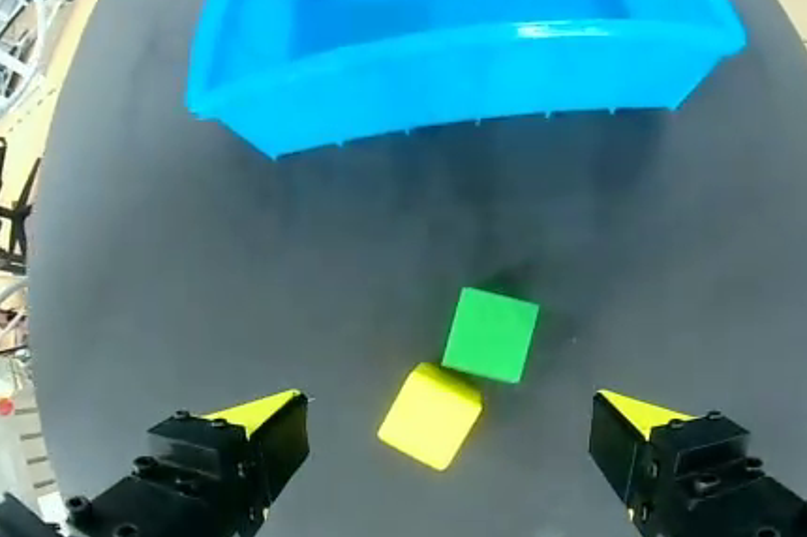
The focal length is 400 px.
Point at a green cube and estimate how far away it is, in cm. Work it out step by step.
Position in the image: (490, 338)
Edges: (480, 374), (500, 296)
Size in the image = sqrt((500 - 480)^2 + (374 - 296)^2) = 81 px
True size: about 2.9 cm
Depth = focal length * true size / size in the image = 400 * 2.9 / 81 = 14.3 cm
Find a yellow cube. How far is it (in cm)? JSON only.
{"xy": [432, 417], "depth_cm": 13.6}
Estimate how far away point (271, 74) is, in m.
0.116
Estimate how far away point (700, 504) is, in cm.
5.1
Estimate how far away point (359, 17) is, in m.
0.195
